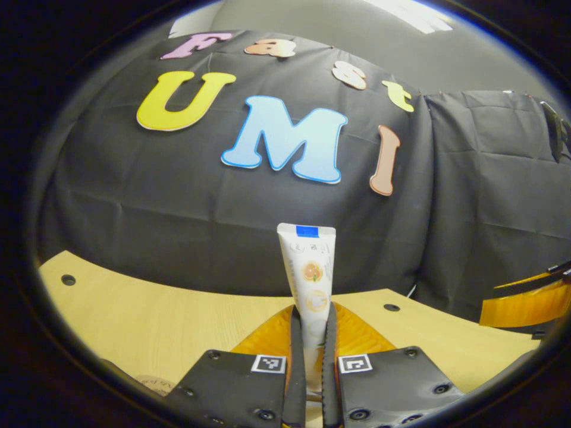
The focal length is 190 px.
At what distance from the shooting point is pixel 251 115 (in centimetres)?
61.5

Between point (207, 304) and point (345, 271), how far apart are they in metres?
0.525

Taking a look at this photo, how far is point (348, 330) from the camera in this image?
0.264 ft

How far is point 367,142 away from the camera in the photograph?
740 mm

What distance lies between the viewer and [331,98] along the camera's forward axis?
2.337ft

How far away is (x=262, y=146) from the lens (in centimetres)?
63.4

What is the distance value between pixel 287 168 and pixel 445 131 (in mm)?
1062

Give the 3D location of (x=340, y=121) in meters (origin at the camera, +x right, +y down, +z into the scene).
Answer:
(0.222, -0.459, 0.713)

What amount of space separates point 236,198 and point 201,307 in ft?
1.258

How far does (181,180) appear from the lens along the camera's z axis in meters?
0.543

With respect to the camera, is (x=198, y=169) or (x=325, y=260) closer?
(x=325, y=260)

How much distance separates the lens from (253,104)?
0.615 metres

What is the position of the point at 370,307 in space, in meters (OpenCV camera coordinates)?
(0.248, 0.325, 0.472)

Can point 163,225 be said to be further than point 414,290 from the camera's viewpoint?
No

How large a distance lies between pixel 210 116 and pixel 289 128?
0.303m

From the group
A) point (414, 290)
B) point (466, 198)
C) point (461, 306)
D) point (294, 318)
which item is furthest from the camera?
point (414, 290)

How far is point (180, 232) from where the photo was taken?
0.544 m

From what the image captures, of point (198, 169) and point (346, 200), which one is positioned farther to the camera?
point (346, 200)

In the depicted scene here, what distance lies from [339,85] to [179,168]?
0.844 metres

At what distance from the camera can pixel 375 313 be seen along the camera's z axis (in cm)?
43.0

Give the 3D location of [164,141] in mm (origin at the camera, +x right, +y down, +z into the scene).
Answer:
(-421, -276, 509)

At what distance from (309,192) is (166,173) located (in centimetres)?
50.1

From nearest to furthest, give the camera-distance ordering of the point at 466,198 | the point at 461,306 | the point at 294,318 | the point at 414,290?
1. the point at 294,318
2. the point at 461,306
3. the point at 466,198
4. the point at 414,290
